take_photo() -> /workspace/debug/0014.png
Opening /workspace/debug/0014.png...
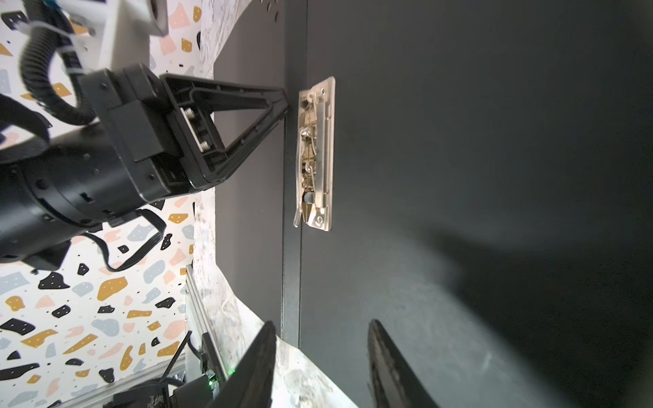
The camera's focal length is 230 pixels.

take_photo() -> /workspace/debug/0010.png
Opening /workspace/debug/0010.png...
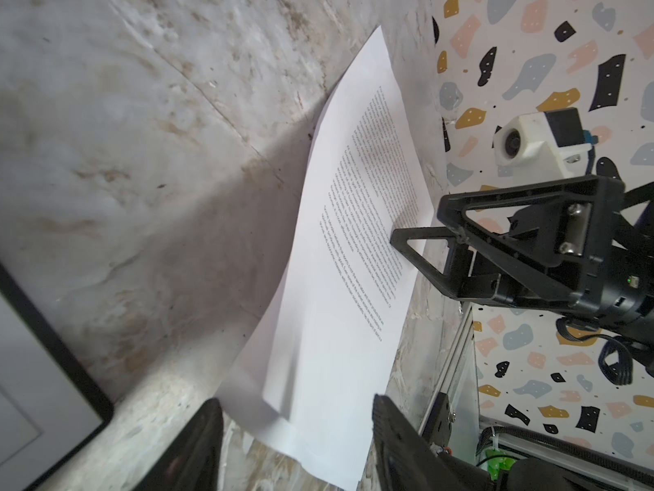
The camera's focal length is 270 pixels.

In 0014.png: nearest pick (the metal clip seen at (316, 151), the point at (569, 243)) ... the point at (569, 243)
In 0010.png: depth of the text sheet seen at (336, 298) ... 20 cm
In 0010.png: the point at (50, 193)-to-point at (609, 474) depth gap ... 44 cm
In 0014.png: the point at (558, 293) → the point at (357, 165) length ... 10 cm
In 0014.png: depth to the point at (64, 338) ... 50 cm
